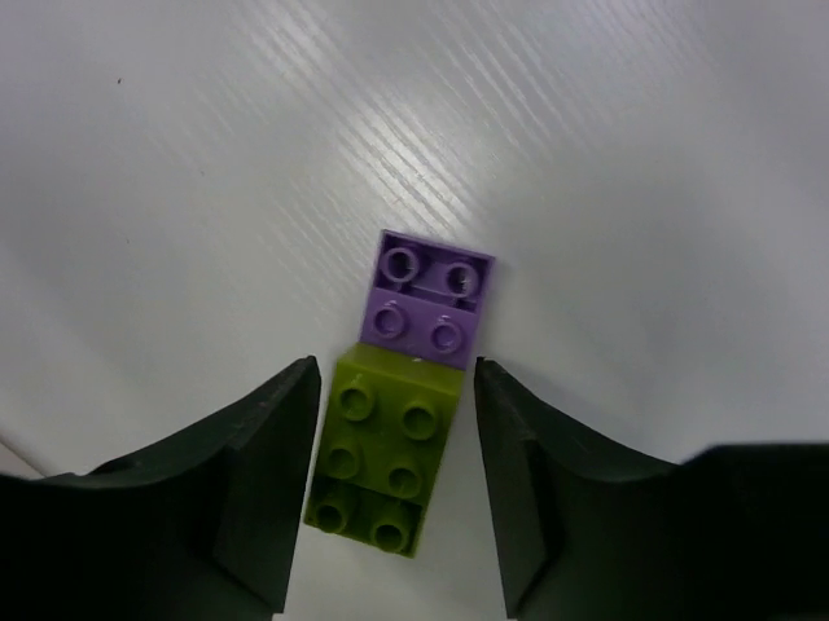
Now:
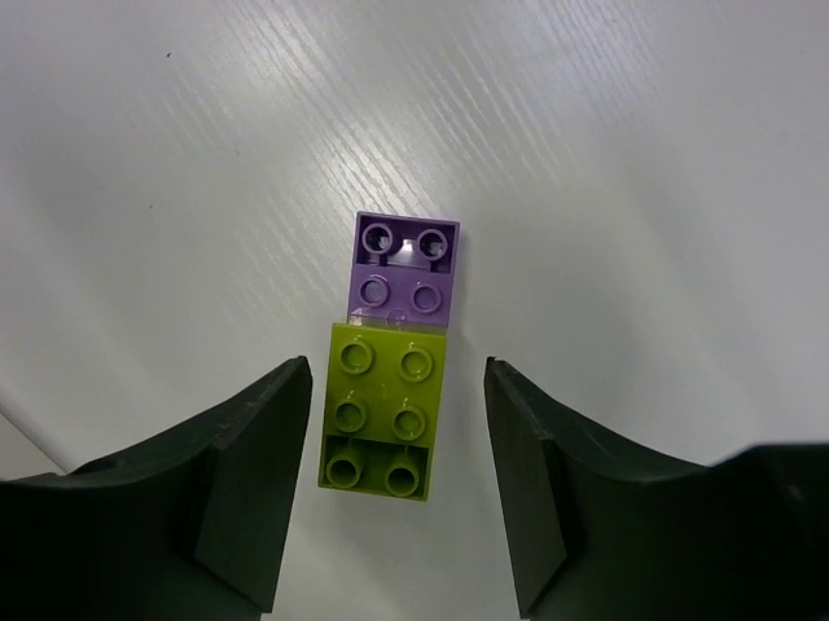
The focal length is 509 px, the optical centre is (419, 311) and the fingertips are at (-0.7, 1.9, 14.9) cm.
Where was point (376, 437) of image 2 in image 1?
[369, 486]
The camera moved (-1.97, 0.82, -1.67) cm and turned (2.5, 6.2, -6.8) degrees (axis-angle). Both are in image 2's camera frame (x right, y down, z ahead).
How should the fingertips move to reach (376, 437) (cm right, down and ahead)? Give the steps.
In image 1: (369, 486)
Lens distortion: small
Corrected for the turn = (369, 486) rotated by (-2.5, -6.2, 6.8) degrees = (289, 504)
Disparity in x = 289 - 376 = -87 px
Pixels from centre = 289 - 419 = -130 px
Depth = (focal length · move right - pixels from centre · move ahead) / disparity = (509 · (-1.97) - (-130) · (-1.67)) / (-87) = (-1002.73 - 217.1) / (-87) = -1219.83 / (-87) = 14.0 cm
Right of the camera = (x - centre x) · depth / focal length = (376 - 419) · 14.0 / 509 = -1.2 cm
Down from the camera = (y - centre y) · depth / focal length = (437 - 311) · 14.0 / 509 = 3.5 cm
Offset = (right, down, depth) - fingertips = (-1.2, 3.5, 14.0) - (-0.7, 1.9, 14.9) = (-0.5, 1.6, -0.9) cm
Between the fingers? yes
